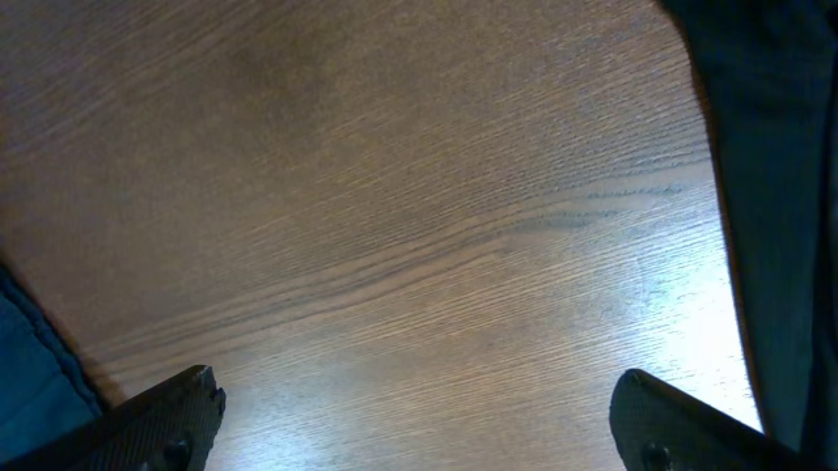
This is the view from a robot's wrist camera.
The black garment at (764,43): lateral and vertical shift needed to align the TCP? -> right 6.4 inches, then up 2.8 inches
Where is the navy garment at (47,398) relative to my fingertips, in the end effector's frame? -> left 11.3 inches, then down 7.1 inches, then forward 6.7 inches
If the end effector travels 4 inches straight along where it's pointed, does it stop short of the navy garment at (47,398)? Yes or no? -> yes
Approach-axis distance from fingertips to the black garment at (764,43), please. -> 5.7 inches
